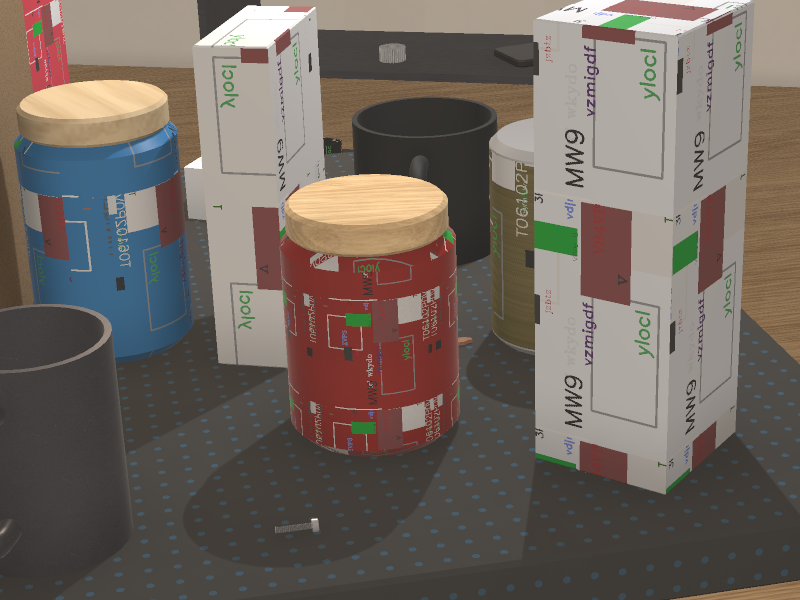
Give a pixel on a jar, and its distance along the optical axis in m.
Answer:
[107,209], 0.851 m

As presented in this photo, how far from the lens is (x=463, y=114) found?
1.040m

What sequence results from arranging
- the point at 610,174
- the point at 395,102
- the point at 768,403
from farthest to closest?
the point at 395,102, the point at 768,403, the point at 610,174

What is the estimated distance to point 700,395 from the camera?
749mm

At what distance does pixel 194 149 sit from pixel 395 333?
3.030 metres

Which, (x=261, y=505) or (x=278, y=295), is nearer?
(x=261, y=505)

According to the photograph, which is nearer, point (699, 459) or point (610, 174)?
point (610, 174)

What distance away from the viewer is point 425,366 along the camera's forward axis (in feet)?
2.516

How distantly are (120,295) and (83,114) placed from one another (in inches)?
3.72

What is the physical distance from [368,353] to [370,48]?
1.273 meters

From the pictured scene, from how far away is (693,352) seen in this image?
2.405 feet

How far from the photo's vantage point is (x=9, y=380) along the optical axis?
660 millimetres

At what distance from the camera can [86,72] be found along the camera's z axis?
14.383 feet

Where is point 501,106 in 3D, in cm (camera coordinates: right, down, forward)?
(23.7, -45.1, 395.8)

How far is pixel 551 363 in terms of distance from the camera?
751mm

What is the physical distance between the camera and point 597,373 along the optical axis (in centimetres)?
73.8

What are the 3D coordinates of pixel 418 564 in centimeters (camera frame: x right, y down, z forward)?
(0.8, 10.8, 69.3)

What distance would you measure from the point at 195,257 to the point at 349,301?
301 millimetres
